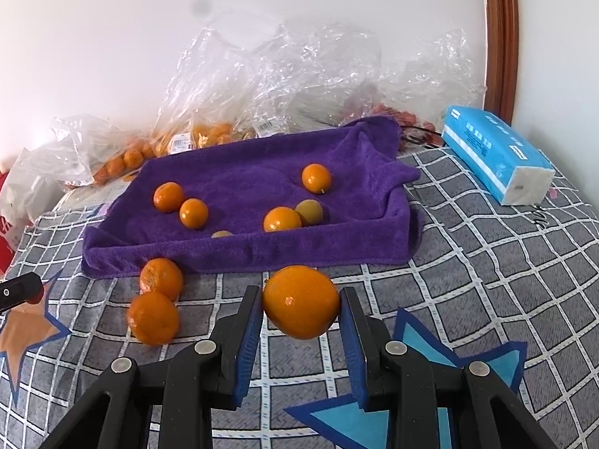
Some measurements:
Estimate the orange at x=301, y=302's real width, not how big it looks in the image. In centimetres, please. I'd estimate 3.1 cm.
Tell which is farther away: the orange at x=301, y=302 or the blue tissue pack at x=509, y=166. the blue tissue pack
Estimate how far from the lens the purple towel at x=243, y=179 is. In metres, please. Approximately 0.362 m.
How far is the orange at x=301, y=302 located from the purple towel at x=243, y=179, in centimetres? Roughly 28.2 cm.
